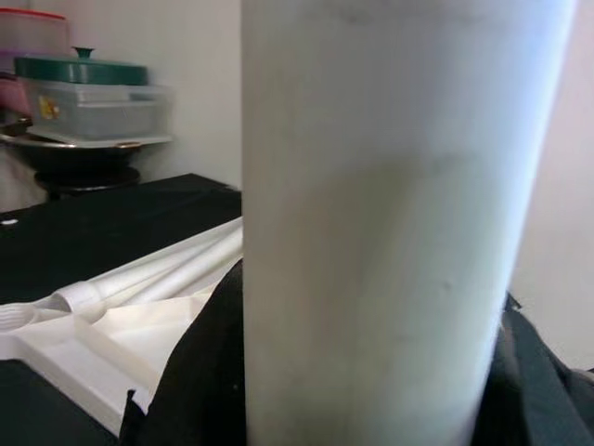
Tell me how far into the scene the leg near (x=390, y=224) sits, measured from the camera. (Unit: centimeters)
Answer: Maybe 5.3cm.
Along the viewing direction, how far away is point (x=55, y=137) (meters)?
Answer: It's 0.856m away.
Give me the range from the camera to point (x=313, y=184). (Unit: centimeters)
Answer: It's 5.3cm away.
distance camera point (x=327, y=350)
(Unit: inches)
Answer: About 2.3in.
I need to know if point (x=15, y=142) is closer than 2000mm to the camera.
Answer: yes
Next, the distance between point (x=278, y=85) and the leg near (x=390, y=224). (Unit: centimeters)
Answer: Best guess: 2.4cm.
